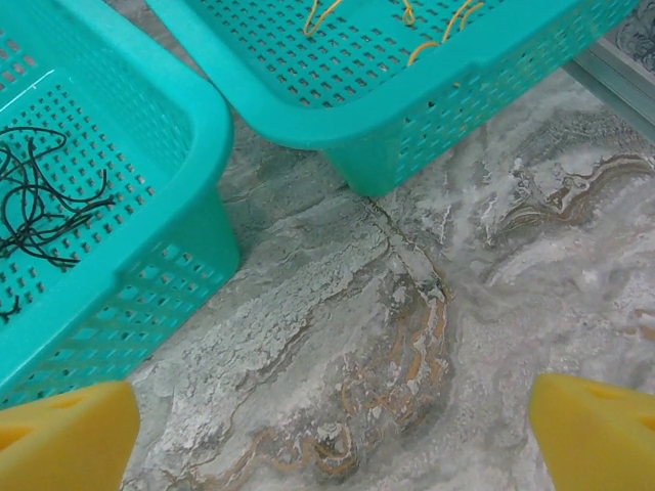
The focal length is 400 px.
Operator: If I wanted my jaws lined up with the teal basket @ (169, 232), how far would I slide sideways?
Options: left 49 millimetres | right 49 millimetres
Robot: left 49 millimetres
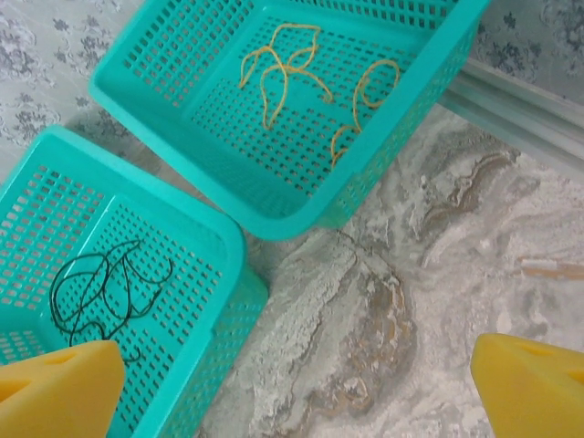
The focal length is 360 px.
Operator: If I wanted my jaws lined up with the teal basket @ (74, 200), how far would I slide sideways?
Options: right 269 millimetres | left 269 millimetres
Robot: left 269 millimetres
